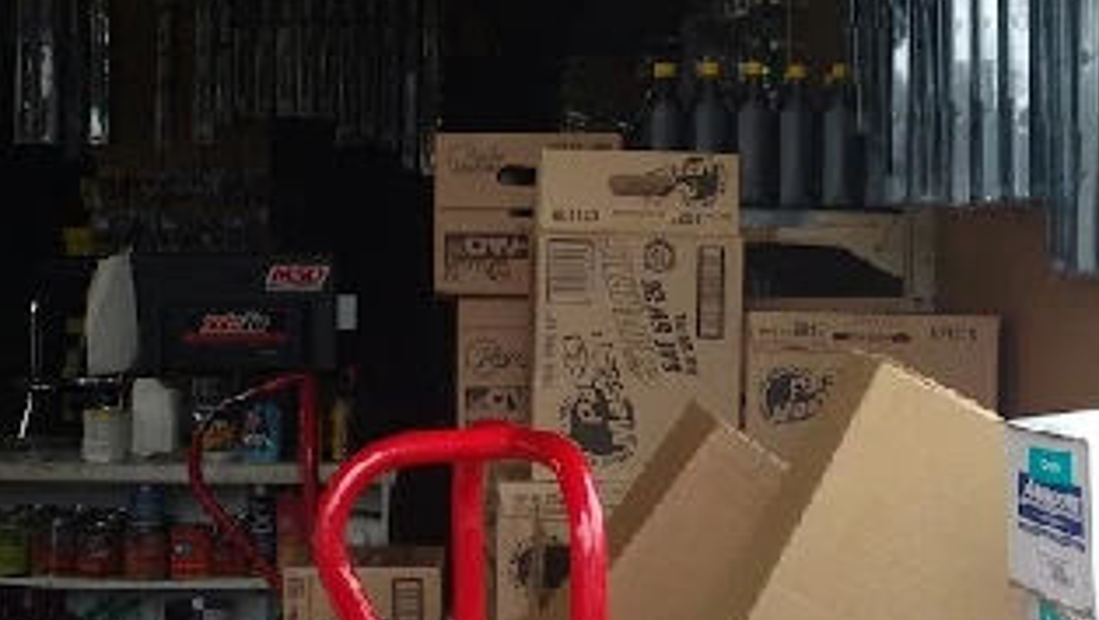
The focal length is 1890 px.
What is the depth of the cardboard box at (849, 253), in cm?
357.0
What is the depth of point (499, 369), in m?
3.891
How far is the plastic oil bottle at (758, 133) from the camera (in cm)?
369.5
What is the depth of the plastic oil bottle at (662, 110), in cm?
394.1
